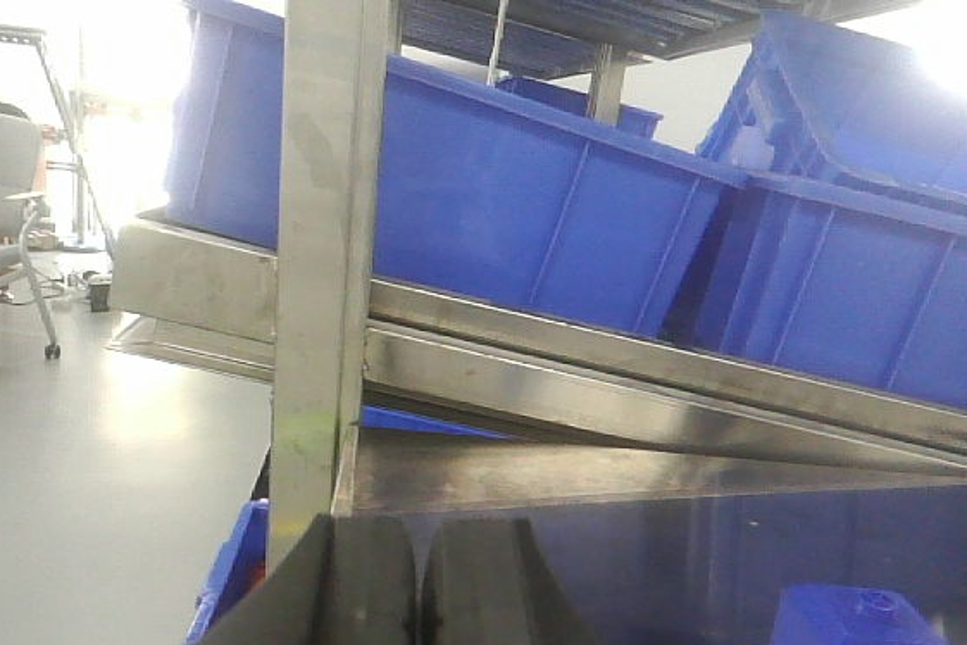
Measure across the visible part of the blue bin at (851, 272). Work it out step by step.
Actual size: about 14.8 cm
Opposite edges: (828, 377), (870, 194)
Size in pixels = sqrt((870 - 828)^2 + (377 - 194)^2) = 188 px
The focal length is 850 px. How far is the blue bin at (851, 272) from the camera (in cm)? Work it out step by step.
Depth = focal length * actual size / size in pixels = 850 * 14.8 / 188 = 66.9 cm
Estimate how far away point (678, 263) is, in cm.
73.1
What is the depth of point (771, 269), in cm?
67.6
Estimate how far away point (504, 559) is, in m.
0.101
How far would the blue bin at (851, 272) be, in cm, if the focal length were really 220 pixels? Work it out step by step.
Depth = focal length * actual size / size in pixels = 220 * 14.8 / 188 = 17.3 cm
